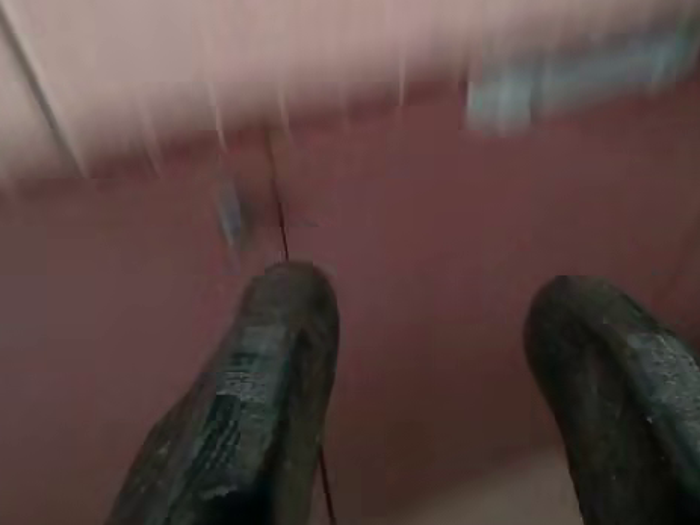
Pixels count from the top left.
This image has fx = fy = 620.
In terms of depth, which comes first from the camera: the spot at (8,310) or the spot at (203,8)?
The spot at (203,8)
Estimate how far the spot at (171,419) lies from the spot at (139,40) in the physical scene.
Approximately 12.7 cm
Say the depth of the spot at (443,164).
Approximately 31.7 cm
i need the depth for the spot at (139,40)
Approximately 16.2 cm
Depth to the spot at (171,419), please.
Approximately 6.6 cm
